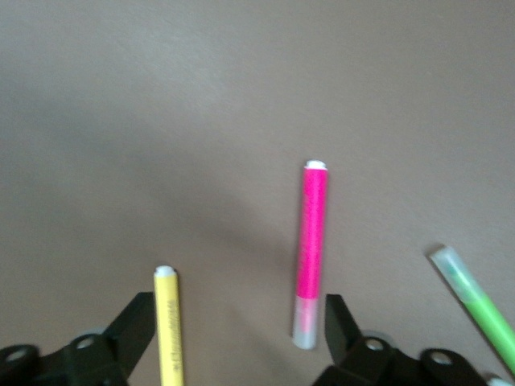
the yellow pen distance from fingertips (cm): 9.5
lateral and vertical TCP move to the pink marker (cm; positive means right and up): (4.5, 2.0)
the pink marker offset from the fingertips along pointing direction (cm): 5.6
